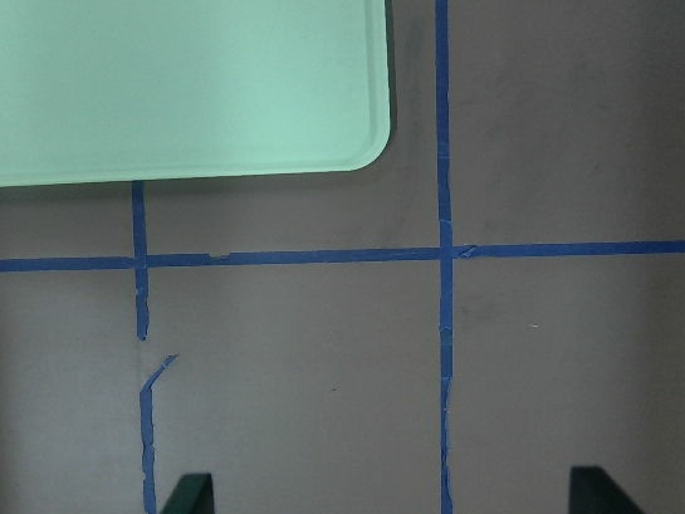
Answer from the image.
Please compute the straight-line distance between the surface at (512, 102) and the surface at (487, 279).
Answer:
14.3 centimetres
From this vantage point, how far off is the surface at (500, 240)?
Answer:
47.4 centimetres
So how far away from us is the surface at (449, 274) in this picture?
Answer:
47.4 centimetres
